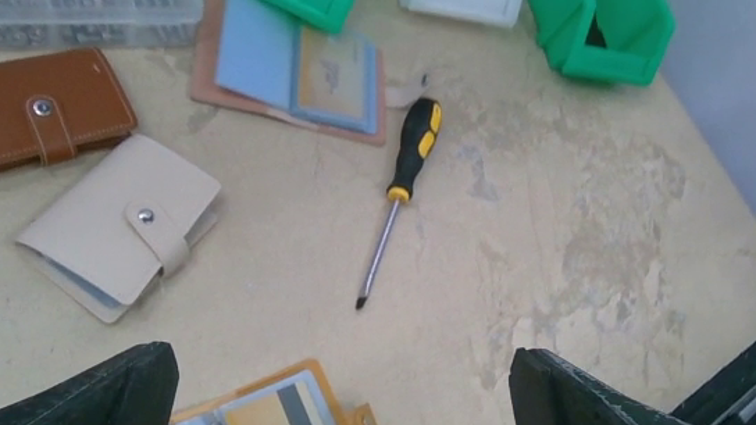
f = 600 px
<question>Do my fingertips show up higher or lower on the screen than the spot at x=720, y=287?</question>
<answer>lower</answer>
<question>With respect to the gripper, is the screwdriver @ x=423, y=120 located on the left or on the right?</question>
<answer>right</answer>
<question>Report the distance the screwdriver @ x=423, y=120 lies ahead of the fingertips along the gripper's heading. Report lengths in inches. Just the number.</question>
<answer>13.2</answer>
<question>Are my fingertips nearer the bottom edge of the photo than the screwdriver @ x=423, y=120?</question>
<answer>yes</answer>
